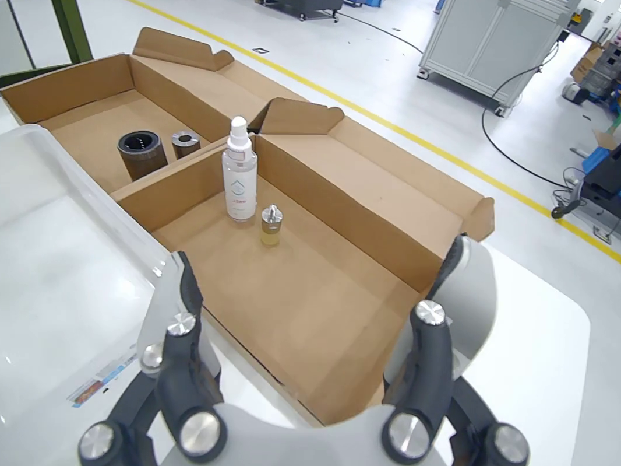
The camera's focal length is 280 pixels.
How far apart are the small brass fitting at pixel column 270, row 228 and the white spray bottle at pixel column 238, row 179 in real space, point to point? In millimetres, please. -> 69 mm
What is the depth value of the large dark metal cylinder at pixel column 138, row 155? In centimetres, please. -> 33.5 cm
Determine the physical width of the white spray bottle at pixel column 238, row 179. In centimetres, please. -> 3.9 cm
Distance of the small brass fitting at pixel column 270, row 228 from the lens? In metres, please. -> 0.343 m
